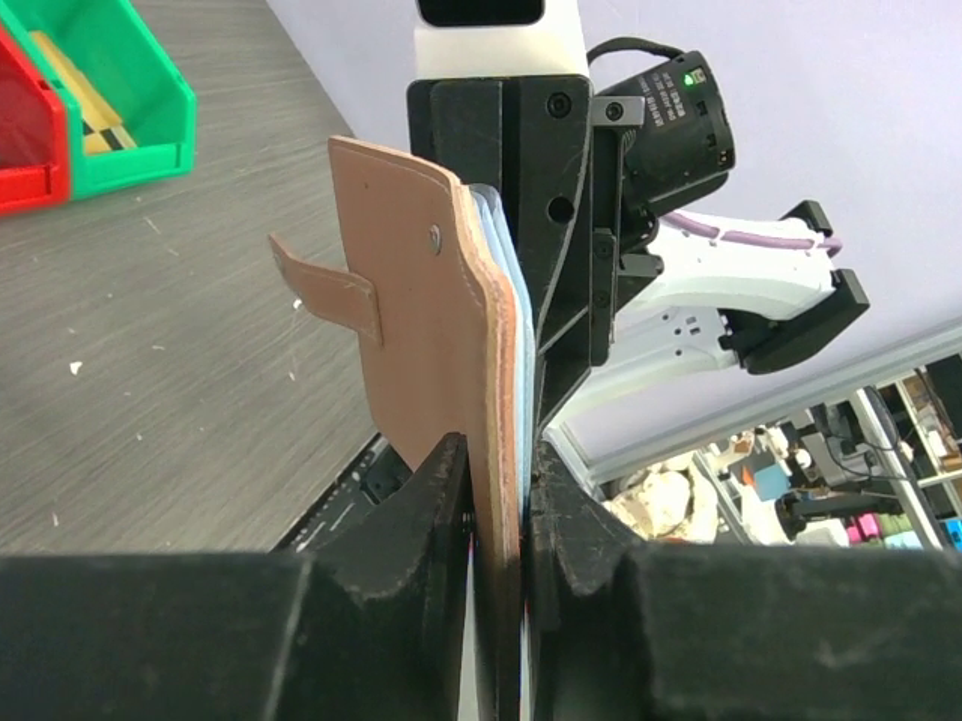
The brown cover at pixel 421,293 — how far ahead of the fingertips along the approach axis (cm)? 2.5 centimetres
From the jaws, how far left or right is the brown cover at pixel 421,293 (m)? left 0.016 metres
